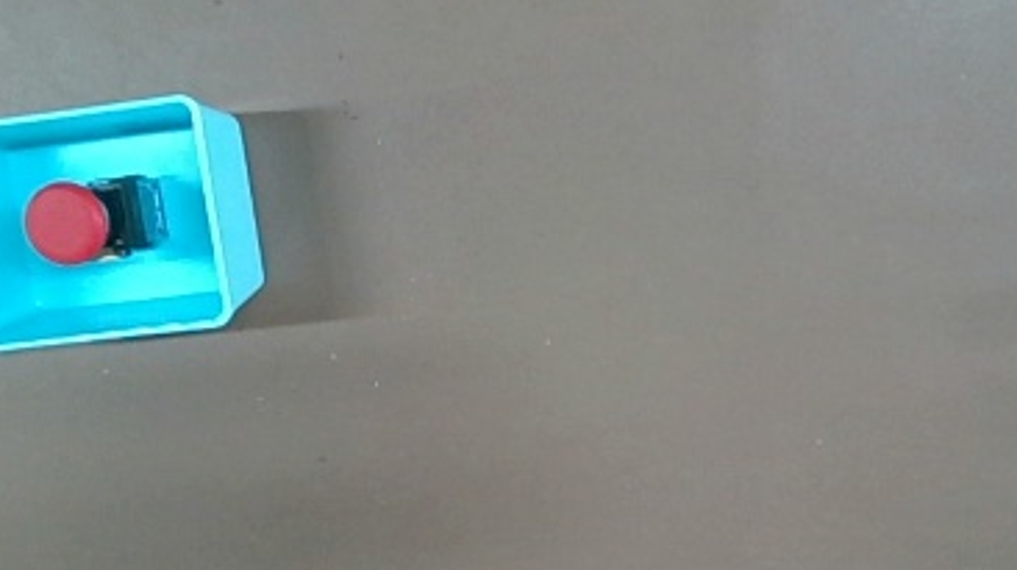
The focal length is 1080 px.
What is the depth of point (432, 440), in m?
0.58
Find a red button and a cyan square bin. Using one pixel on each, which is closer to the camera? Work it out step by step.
Red button: pixel (68, 221), depth ≈ 49.6 cm
Cyan square bin: pixel (165, 262), depth ≈ 57.6 cm
Compare the depths: 49.6 < 57.6
Closer to the camera: red button
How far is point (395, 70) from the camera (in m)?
0.55
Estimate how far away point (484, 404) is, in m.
0.58
